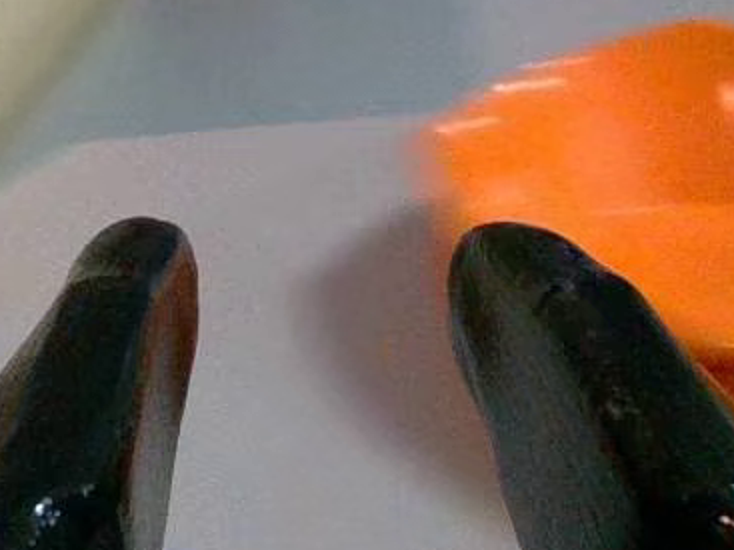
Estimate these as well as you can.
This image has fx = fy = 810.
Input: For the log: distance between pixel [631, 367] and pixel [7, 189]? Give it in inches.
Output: about 16.1 in
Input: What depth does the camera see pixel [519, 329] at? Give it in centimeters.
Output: about 8.4 cm
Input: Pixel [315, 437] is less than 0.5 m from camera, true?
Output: yes
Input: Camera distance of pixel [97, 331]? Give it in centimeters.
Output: about 7.0 cm
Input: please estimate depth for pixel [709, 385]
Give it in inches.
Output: about 2.8 in
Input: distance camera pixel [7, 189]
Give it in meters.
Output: about 0.415 m
